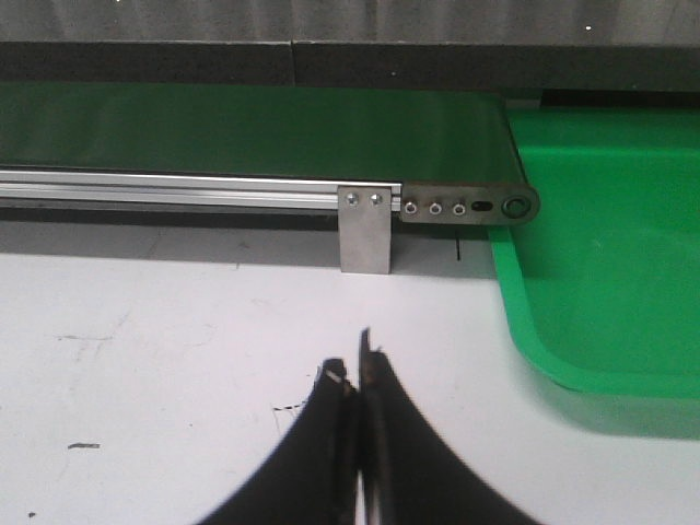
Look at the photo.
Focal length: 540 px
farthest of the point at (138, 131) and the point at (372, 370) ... The point at (138, 131)
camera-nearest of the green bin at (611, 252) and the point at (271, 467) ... The point at (271, 467)
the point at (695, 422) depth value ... 0.266 metres
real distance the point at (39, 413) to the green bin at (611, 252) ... 0.368 metres
